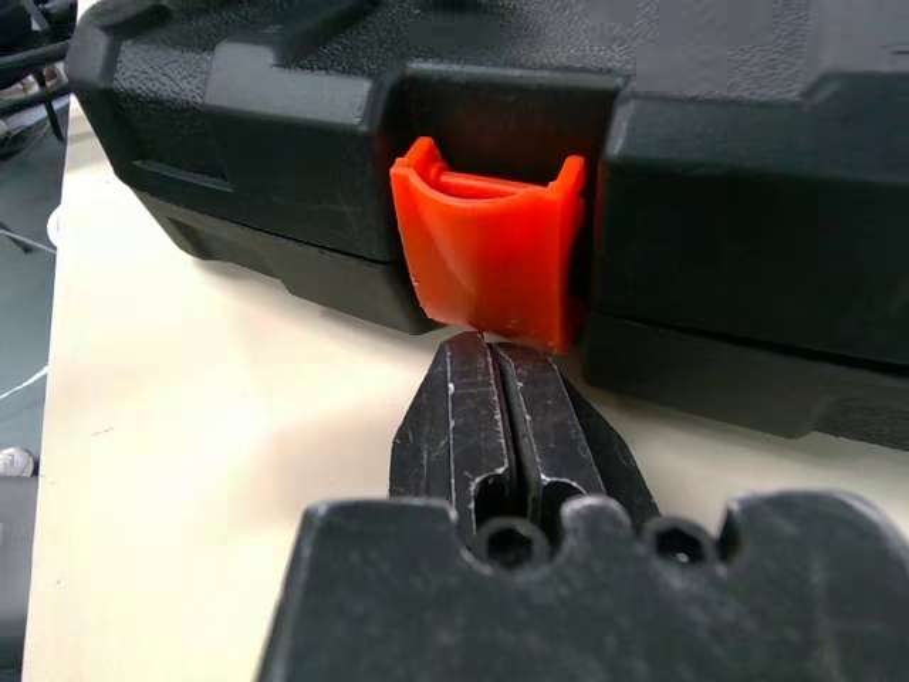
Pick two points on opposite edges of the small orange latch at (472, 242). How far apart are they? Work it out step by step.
True span ~ 2.7 cm
Opposite edges: (399, 234), (578, 254)
Apparent span = sqrt((578 - 399)**2 + (254 - 234)**2) = 180 px
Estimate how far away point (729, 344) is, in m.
0.078
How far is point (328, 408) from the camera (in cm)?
11.3
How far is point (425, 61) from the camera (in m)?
0.077
